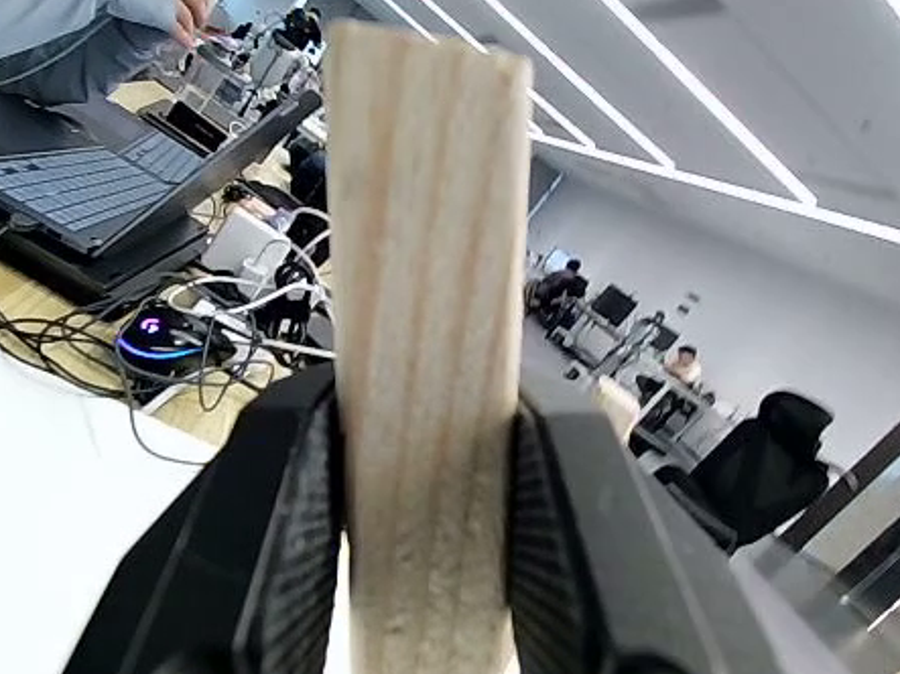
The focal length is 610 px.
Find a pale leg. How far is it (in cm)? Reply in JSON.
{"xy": [417, 246], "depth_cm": 7.4}
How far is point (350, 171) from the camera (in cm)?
7.2
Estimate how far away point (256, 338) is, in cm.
58.0
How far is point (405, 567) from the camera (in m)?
0.084
